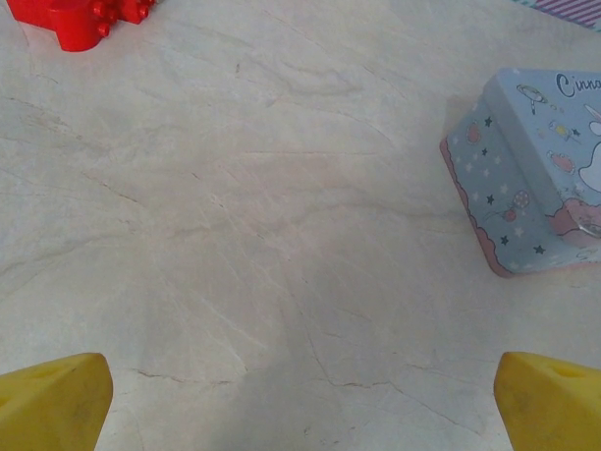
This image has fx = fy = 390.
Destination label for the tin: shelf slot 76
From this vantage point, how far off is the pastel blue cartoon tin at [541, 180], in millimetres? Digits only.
230
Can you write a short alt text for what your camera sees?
A robot gripper's yellow fingers over a pale marbled surface, with a pastel blue cartoon tin and a red plastic piece near the edges.
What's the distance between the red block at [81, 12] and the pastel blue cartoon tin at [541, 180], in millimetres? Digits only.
317
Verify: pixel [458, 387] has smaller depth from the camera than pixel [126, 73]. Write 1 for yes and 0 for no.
1
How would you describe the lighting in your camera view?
Soft and fairly even
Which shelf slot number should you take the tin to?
The tin should go to shelf slot 76.
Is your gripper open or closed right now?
Open
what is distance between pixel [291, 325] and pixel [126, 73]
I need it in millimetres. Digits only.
215
